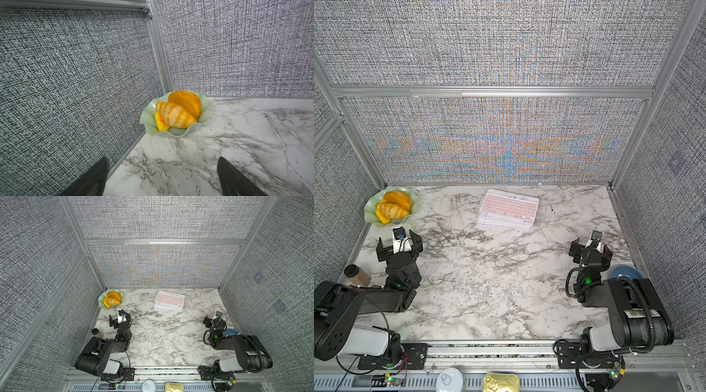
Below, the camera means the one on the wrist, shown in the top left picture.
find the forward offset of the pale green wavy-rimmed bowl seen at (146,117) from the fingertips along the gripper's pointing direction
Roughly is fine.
It's 0.22 meters.
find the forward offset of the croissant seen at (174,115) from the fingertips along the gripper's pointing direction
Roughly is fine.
It's 0.18 meters.
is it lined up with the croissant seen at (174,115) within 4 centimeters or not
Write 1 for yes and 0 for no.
0
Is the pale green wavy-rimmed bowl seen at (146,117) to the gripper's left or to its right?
left
